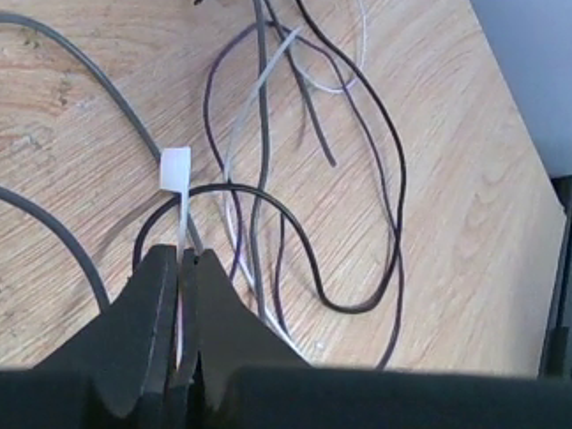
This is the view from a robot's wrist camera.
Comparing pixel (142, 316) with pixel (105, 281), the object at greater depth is pixel (105, 281).
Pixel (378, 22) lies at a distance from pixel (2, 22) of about 11.2 inches.
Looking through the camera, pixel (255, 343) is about 3.6 inches away.
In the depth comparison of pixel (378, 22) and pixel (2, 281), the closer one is pixel (2, 281).
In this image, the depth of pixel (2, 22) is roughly 7.9 inches.
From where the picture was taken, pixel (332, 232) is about 13.2 inches away.
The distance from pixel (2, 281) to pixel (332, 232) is 7.2 inches.
